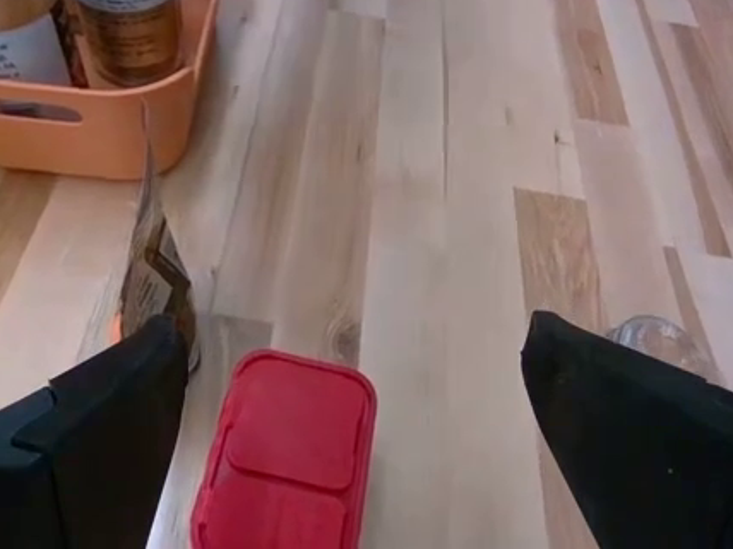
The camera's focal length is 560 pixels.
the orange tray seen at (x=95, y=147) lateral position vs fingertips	12 centimeters left
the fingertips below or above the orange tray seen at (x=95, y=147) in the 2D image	below
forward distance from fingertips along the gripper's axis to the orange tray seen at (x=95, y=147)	18 centimeters
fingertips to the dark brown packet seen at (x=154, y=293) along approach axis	10 centimeters
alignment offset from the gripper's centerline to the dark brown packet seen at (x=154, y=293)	7 centimeters left and 4 centimeters down
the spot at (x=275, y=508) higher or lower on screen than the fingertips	lower
